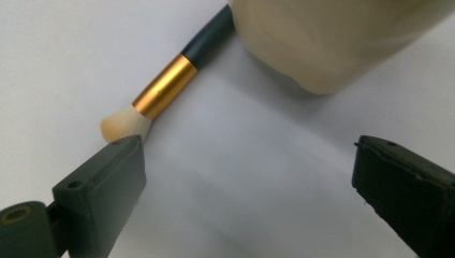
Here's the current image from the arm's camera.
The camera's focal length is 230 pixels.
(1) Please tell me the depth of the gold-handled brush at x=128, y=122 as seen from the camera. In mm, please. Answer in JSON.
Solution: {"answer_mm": 143}
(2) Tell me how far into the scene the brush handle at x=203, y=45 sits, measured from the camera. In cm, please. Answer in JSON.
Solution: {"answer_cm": 15.1}
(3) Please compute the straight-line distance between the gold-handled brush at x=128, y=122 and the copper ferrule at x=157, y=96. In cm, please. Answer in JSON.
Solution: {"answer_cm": 2.4}
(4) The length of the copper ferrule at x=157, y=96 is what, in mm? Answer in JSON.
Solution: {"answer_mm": 45}
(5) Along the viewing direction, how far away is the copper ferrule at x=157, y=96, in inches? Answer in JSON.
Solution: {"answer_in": 5.9}
